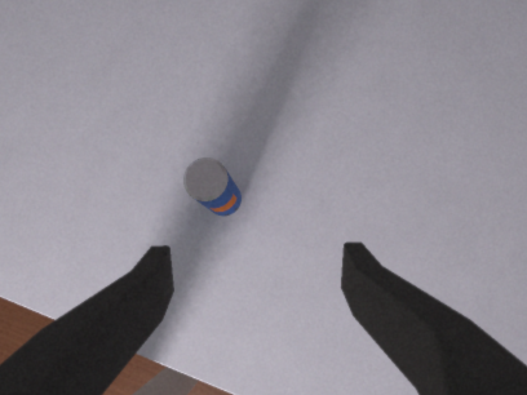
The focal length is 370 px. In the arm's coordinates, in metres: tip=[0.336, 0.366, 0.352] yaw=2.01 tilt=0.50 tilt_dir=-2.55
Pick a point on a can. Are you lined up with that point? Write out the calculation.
Can: at (212, 186)
Going straight down, the gripper lands at: (280, 267)
Offset right in the picture ≈ -0.073 m
Offset up in the picture ≈ 0.095 m
Picture right, in the arm's axes = (cos(yaw), sin(yaw)) = (cos(2.01), sin(2.01)) = (-0.425, 0.905)
Picture up, in the arm's axes = (-sin(yaw), cos(yaw)) = (-0.905, -0.425)
Move = offset right · picture right + offset up · picture up = -0.073 · (-0.425, 0.905) + 0.095 · (-0.905, -0.425) = (-0.055, -0.106) m
New position = tip + move = (0.336, 0.366) + (-0.055, -0.106) = (0.281, 0.260) m
Length of the move = √((-0.055)² + (-0.106)²) = 0.119 m
Lined up (within 0.02 m)? 0.119 ≥ 0.02, so no
